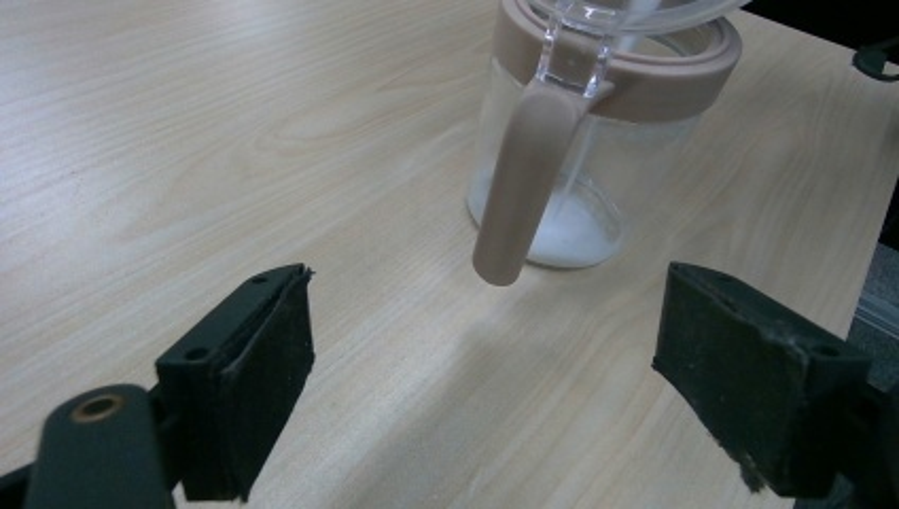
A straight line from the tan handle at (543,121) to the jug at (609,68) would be 0.027 meters long.
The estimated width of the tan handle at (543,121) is 0.017 meters.
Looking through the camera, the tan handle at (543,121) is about 0.119 meters away.
